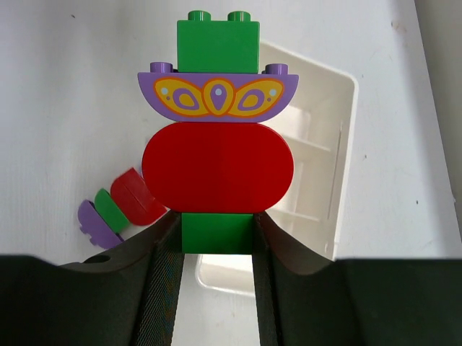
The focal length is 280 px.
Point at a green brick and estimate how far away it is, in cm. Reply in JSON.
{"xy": [207, 233], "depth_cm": 12.4}
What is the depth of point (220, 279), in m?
0.294
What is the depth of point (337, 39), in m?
0.463
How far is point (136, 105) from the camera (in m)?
0.358
